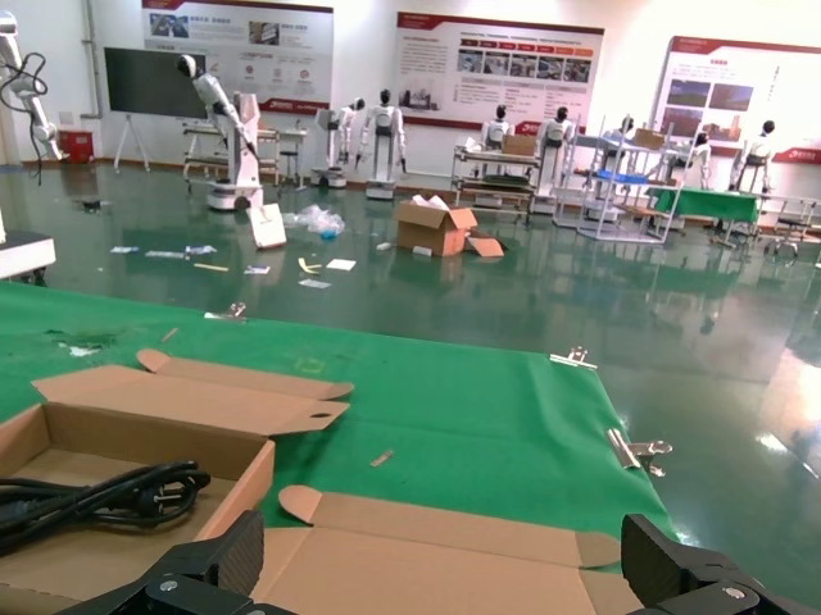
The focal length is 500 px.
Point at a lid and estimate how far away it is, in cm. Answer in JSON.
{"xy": [109, 387], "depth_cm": 57.7}
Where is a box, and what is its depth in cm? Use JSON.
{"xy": [112, 419], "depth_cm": 49.4}
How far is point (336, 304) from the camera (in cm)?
318.1
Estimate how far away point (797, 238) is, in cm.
628.7
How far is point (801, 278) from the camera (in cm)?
500.0
